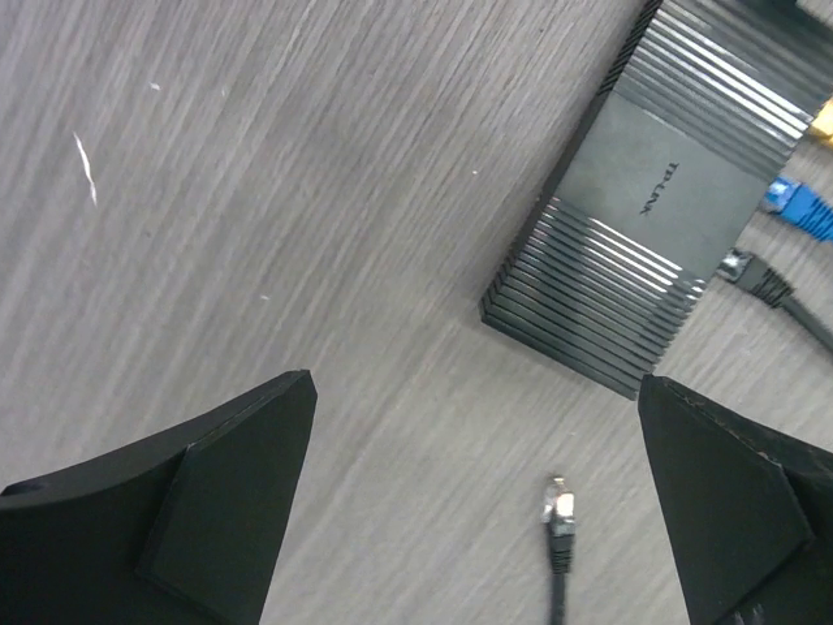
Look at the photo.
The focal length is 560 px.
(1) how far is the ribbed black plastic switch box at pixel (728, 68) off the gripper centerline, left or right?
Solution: 8.2 centimeters to the right
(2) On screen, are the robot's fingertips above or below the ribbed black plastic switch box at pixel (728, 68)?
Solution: below
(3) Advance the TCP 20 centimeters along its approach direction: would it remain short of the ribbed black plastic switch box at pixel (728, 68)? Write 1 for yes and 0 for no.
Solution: 0
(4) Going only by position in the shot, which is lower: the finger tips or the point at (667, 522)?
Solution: the point at (667, 522)
